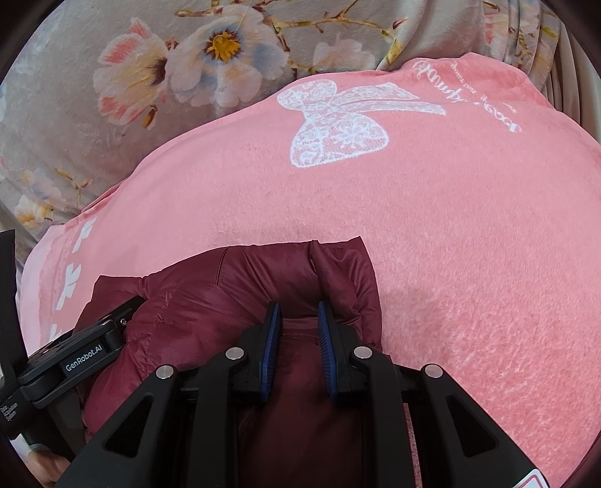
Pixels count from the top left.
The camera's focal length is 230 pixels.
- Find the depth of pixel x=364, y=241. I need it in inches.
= 5.8
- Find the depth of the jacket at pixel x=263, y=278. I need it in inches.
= 4.7
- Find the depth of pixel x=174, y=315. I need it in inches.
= 4.1
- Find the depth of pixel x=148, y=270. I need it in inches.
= 8.4
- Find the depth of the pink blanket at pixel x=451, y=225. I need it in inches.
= 5.1
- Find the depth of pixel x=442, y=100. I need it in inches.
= 9.6
